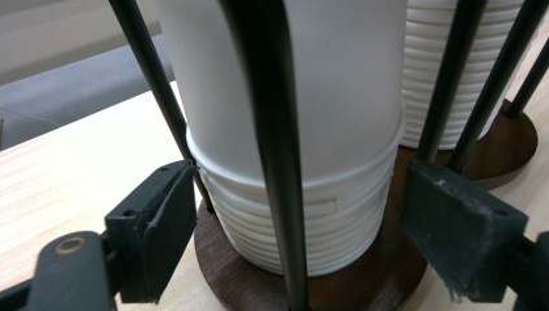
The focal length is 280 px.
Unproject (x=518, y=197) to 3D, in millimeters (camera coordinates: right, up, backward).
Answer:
(114, -20, -132)

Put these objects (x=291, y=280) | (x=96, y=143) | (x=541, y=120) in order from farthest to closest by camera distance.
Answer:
(x=96, y=143) > (x=541, y=120) > (x=291, y=280)

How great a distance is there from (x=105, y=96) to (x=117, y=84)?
7.3cm

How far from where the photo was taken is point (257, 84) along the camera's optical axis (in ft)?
0.099

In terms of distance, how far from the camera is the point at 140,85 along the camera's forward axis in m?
1.335

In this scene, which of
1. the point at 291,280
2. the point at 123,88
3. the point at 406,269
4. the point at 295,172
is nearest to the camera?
the point at 295,172

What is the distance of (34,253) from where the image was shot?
5.54 inches

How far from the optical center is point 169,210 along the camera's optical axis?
0.075 meters

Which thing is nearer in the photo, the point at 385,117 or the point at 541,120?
the point at 385,117

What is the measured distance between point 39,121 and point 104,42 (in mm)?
437

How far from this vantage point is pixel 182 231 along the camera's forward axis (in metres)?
0.084

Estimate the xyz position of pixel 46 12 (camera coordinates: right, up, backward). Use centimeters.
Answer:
(-76.8, 48.1, -94.5)

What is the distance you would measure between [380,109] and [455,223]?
0.110 feet

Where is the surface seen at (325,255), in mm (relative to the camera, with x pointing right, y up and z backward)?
(17, -34, -96)

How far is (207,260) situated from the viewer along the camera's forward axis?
0.116 metres

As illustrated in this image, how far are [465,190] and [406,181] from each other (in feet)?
0.063

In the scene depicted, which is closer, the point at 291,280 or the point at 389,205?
the point at 291,280

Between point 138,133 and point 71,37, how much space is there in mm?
1106

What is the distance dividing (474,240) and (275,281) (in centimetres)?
6.9

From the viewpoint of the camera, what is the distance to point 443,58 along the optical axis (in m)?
0.080

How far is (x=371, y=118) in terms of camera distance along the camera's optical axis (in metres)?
0.060

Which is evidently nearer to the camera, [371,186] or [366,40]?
[366,40]

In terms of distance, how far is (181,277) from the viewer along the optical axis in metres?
0.124
